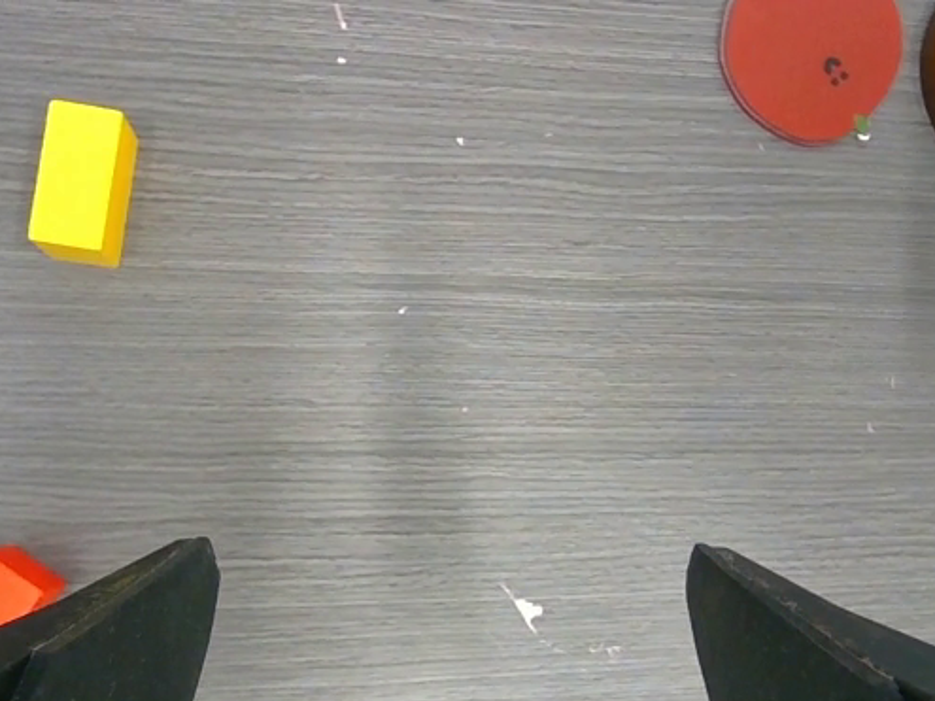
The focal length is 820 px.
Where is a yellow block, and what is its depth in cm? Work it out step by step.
Location: (89, 140)
Edges: (71, 259), (96, 106)
Size in the image = √((96 - 71)² + (259 - 106)²) = 155 px
Actual size ≈ 5.4 cm
Depth = focal length × actual size / size in the image = 820 × 5.4 / 155 = 28.6 cm
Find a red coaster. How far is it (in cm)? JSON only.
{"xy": [813, 51], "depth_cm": 34.7}
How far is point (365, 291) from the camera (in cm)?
31.9
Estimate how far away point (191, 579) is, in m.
0.135
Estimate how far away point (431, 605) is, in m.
0.319
